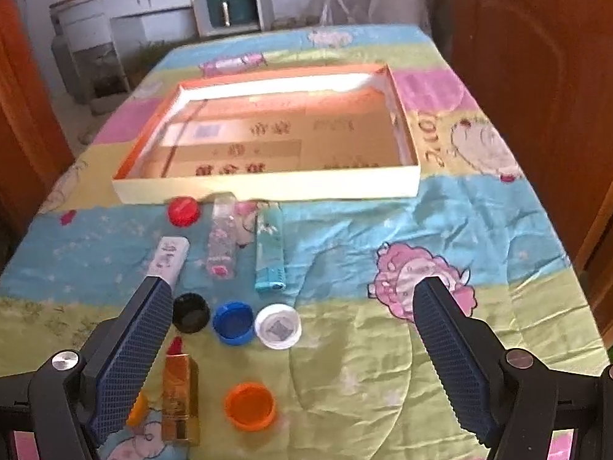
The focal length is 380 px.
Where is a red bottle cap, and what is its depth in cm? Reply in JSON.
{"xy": [184, 210], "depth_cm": 33.9}
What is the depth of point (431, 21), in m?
1.529
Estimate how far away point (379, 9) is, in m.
1.527
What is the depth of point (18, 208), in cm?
35.8
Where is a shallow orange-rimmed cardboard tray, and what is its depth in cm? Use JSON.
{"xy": [300, 132], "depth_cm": 42.2}
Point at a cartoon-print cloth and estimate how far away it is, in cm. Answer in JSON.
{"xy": [365, 451], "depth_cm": 17.3}
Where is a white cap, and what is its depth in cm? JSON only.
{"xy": [276, 323], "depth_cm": 24.3}
